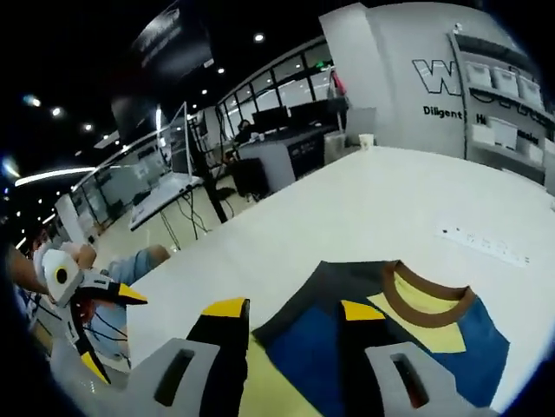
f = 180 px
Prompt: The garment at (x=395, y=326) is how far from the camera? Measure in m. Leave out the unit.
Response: 0.16

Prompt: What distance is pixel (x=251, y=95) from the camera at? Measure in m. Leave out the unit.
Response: 4.19

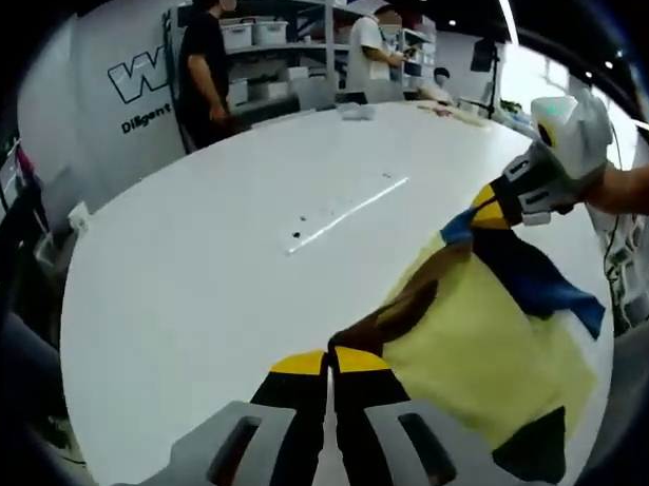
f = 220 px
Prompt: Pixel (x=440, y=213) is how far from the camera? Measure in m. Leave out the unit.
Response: 0.32

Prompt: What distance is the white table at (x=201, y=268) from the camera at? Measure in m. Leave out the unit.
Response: 0.26

